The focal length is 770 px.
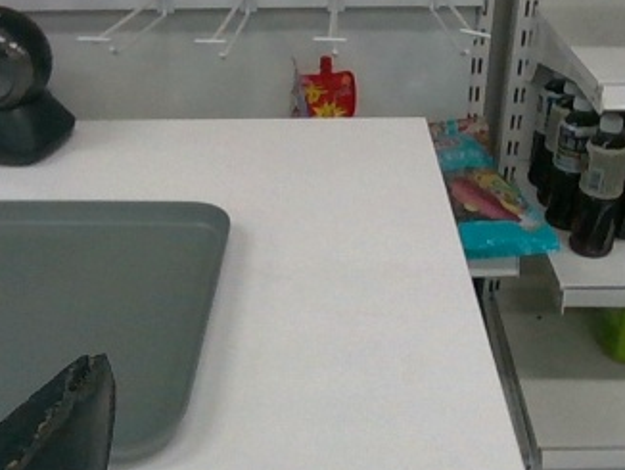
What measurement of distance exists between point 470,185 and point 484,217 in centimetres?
7.8

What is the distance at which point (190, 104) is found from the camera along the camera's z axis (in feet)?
4.076

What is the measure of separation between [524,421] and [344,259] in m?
0.721

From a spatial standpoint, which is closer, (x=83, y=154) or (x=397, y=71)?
(x=83, y=154)

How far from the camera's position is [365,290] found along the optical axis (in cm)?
54.4

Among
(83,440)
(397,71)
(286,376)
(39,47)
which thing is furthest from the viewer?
(397,71)

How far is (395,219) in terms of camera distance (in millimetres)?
622

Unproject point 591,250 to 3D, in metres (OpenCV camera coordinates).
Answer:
(0.398, 0.022, 1.079)

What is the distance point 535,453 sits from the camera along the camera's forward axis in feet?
3.690

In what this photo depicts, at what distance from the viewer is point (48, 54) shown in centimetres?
70.7

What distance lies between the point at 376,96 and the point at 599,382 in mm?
584

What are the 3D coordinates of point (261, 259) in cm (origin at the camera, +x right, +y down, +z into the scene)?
(-3.7, 1.8, 57.9)

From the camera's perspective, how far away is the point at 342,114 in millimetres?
1198

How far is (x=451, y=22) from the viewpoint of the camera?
1.172m

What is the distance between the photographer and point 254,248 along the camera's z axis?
0.592 metres

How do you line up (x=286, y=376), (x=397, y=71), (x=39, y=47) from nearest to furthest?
(x=286, y=376), (x=39, y=47), (x=397, y=71)

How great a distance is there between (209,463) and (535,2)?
0.959 meters

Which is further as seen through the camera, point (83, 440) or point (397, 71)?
point (397, 71)

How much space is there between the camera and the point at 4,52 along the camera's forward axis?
67.2 cm

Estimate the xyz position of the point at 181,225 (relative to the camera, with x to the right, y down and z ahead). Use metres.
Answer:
(-0.102, -0.008, 0.607)

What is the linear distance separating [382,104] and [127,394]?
2.854 ft

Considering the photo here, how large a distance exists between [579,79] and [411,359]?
60.3 centimetres
